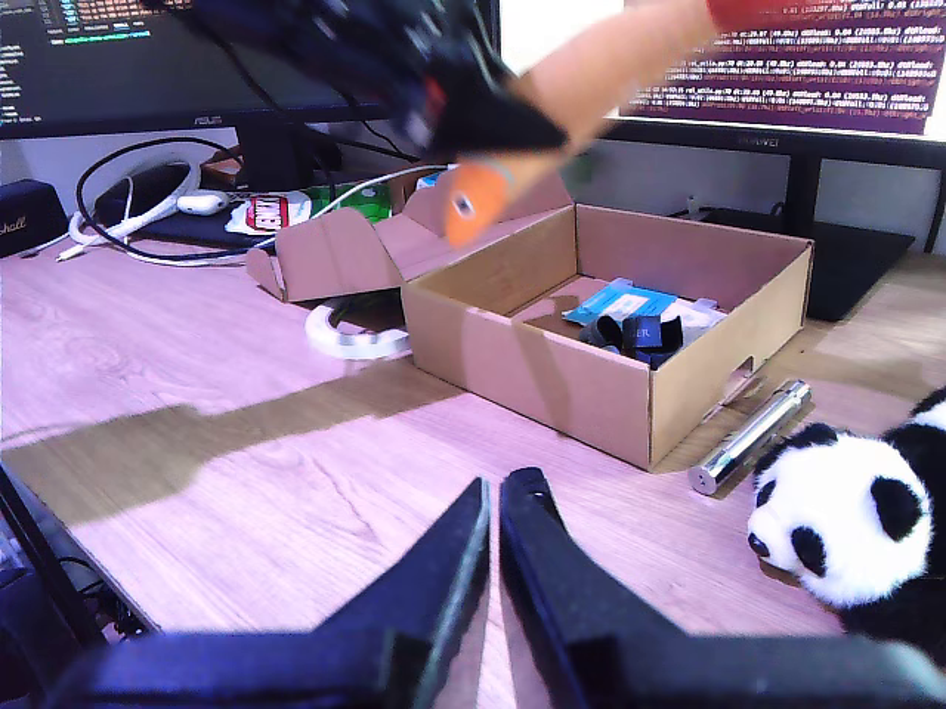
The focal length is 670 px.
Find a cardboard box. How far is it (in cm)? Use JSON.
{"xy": [523, 336], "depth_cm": 40.3}
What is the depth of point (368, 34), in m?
0.33
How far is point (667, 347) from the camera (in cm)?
45.1
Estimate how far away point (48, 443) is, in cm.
47.0
